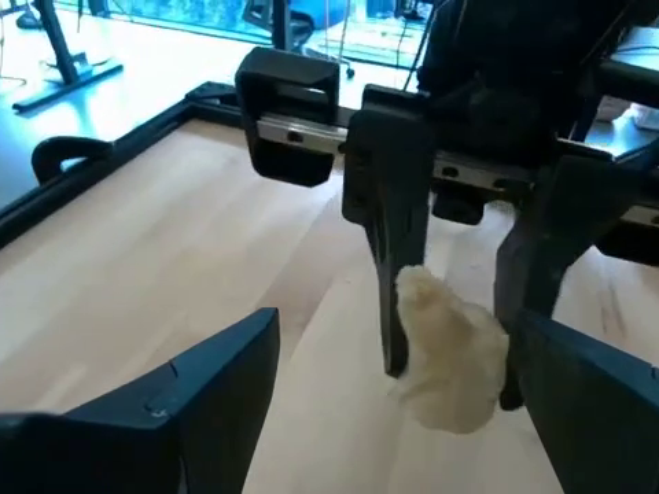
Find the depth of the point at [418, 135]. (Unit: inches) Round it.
That's 6 inches.

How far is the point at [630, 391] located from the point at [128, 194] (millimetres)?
Roughly 514 millimetres.

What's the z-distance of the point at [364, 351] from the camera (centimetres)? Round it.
The camera is 35 centimetres from the point at [364, 351].

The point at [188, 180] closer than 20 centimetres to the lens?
nope

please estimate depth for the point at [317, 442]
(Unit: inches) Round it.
Roughly 12 inches from the viewpoint.

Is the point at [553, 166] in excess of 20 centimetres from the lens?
nope

